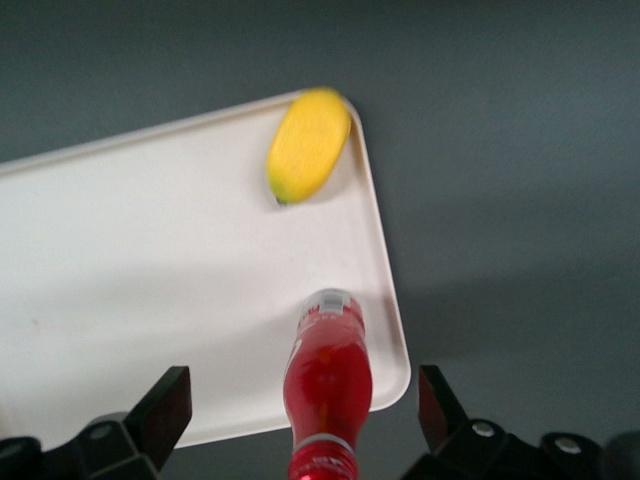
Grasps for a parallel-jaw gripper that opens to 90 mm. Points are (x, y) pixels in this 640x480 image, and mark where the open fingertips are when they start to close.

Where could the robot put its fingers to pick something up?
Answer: [[266, 131], [347, 172]]

